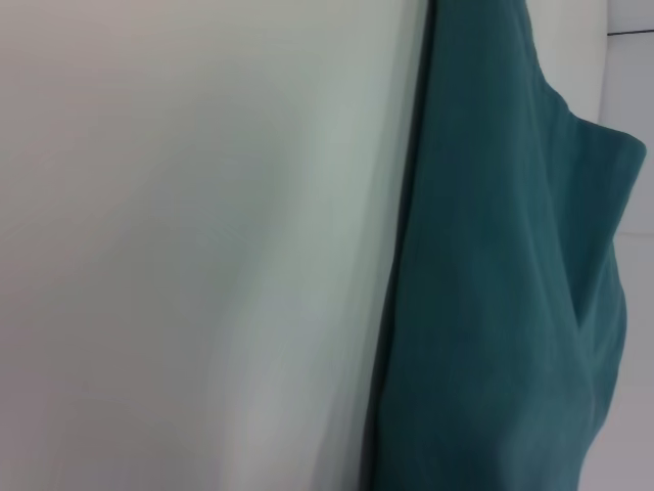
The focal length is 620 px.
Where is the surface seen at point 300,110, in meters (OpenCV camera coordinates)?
(-0.005, -0.033, 0.148)

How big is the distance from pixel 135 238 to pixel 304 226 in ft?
0.187

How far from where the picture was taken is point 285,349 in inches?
5.88

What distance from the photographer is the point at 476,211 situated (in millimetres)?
209

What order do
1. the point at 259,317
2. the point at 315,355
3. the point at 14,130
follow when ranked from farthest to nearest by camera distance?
the point at 315,355
the point at 259,317
the point at 14,130

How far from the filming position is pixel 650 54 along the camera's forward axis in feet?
3.322

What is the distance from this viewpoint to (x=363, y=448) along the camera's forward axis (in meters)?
0.198

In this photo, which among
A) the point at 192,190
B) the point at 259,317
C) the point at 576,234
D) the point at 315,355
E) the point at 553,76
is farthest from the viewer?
the point at 553,76

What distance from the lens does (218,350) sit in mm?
126

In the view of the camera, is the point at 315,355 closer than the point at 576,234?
Yes

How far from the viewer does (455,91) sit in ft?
0.720

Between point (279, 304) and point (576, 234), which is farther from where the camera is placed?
point (576, 234)

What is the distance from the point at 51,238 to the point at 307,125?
0.077m

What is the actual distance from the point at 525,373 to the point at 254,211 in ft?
0.378

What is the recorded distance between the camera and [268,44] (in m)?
0.134

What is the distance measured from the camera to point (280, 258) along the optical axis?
0.474 ft

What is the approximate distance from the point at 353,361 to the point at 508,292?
0.059 metres

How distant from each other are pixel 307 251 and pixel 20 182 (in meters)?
0.082

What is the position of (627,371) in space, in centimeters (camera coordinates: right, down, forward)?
(38.4, 15.2, 78.6)

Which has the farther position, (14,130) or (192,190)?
(192,190)

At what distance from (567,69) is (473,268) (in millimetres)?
453

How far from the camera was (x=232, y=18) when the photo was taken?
0.122 meters

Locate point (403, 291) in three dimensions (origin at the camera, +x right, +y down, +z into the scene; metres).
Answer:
(0.028, 0.014, 0.210)
